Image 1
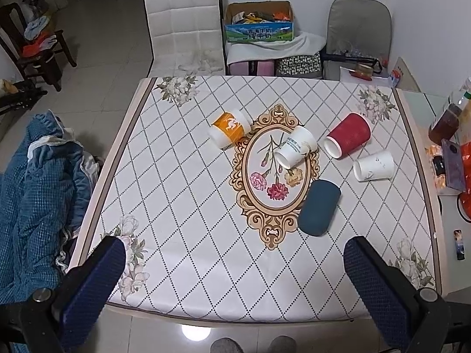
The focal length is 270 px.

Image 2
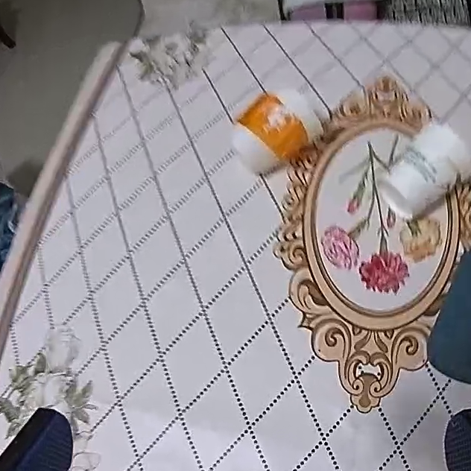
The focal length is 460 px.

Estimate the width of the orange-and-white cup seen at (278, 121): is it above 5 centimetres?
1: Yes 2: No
1
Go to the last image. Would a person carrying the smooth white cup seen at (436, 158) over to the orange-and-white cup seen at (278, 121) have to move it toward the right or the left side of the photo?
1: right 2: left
2
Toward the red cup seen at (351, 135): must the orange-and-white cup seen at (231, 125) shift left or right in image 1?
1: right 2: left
1
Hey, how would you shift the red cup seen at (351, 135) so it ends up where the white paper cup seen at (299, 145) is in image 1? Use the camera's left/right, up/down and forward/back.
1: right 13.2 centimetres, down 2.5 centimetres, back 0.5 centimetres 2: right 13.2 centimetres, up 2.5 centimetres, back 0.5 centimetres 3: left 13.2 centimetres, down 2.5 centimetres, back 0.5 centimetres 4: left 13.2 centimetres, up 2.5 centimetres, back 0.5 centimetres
3
